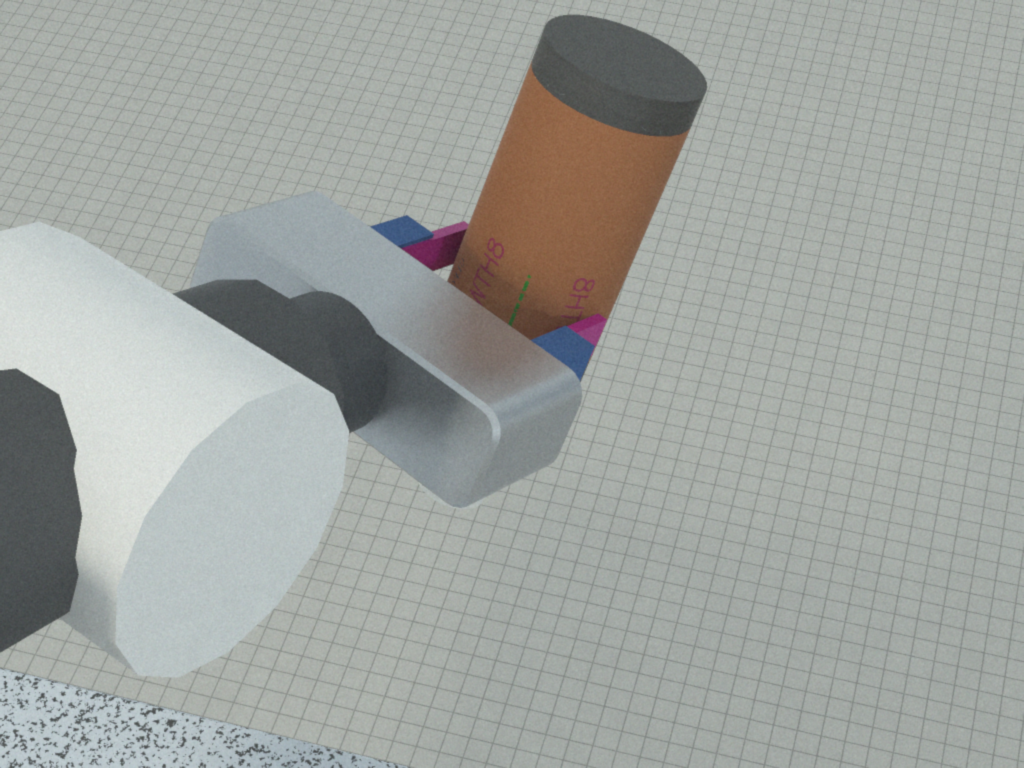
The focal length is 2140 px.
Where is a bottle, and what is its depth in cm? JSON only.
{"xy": [576, 175], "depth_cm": 80.6}
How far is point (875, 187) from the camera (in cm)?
262.1
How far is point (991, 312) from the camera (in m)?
2.480
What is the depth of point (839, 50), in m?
2.798
